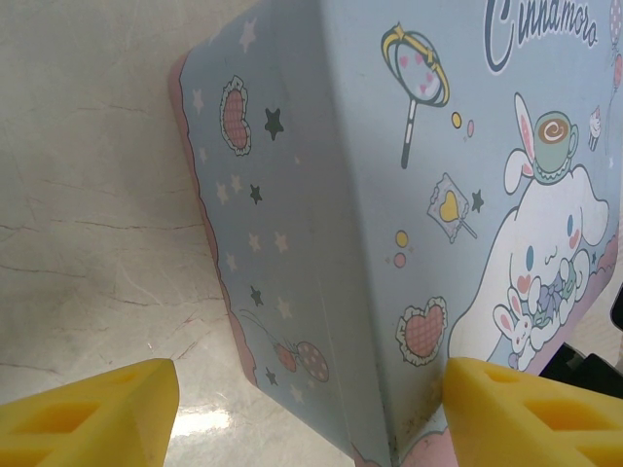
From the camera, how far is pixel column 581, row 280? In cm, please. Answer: 15.1 cm
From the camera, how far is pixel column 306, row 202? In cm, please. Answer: 7.7 cm
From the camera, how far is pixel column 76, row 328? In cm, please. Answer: 10.7 cm
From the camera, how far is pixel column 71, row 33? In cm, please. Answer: 10.0 cm
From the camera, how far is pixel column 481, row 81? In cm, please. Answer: 8.9 cm
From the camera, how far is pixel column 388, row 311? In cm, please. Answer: 7.6 cm
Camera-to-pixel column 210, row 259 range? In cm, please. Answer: 13.1 cm
